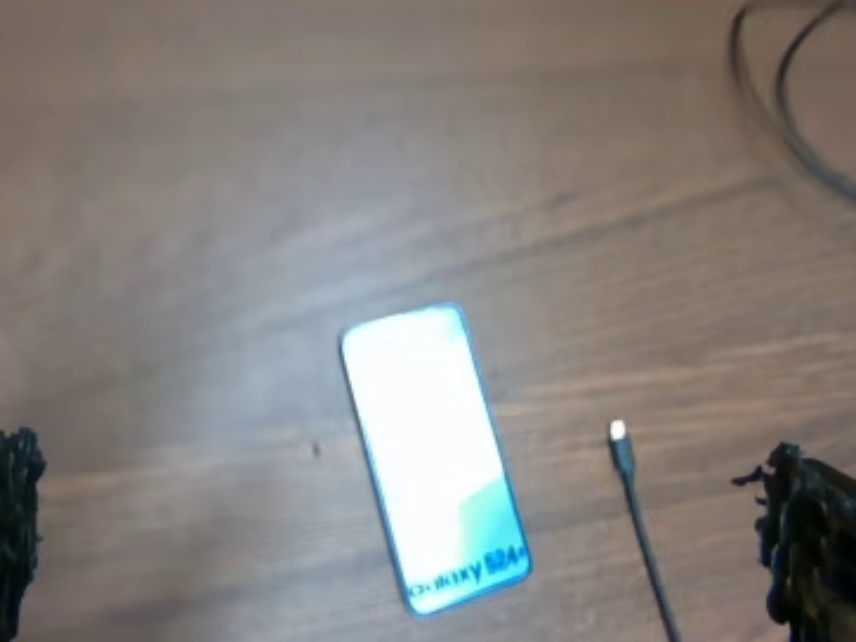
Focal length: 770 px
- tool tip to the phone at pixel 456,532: 361 mm
